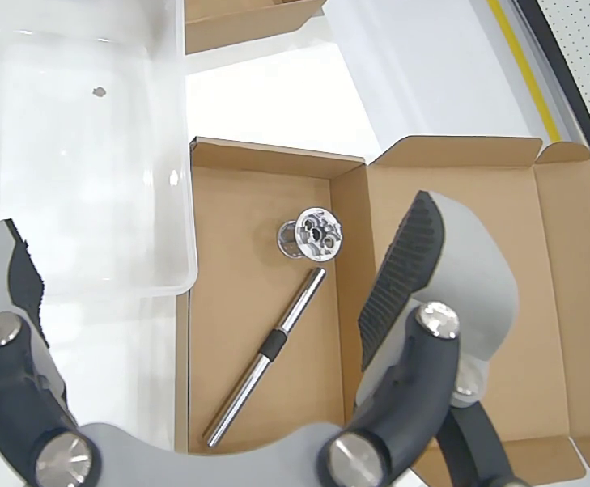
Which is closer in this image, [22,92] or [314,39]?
[22,92]

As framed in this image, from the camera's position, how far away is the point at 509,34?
1.84 m

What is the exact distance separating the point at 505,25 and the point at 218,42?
1934mm

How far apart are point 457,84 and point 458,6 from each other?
0.41 m

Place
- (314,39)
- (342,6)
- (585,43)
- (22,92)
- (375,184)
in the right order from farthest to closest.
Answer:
1. (585,43)
2. (342,6)
3. (314,39)
4. (375,184)
5. (22,92)

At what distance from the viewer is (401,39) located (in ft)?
4.82

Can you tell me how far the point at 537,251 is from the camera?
1.619ft

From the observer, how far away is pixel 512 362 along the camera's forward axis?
1.548ft

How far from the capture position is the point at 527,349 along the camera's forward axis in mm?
477

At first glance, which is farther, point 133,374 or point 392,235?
point 392,235

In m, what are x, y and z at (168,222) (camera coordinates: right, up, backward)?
(-0.125, 0.015, -0.368)

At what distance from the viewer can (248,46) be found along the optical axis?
0.47 metres

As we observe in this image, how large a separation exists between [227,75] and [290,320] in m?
0.30

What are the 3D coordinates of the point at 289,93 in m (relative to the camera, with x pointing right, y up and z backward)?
(-0.009, 0.192, -0.495)

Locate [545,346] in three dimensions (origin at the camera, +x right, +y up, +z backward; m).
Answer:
(0.268, -0.112, -0.483)

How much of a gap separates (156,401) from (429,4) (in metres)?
1.80

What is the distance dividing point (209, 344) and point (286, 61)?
1.200 ft

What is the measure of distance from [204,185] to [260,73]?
172 millimetres

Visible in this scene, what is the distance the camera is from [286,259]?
471 mm

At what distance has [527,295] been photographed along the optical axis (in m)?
0.49

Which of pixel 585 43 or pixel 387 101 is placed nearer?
pixel 387 101

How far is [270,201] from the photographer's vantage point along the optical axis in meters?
0.47

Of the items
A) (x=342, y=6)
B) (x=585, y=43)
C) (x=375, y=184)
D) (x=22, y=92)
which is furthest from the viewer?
(x=585, y=43)
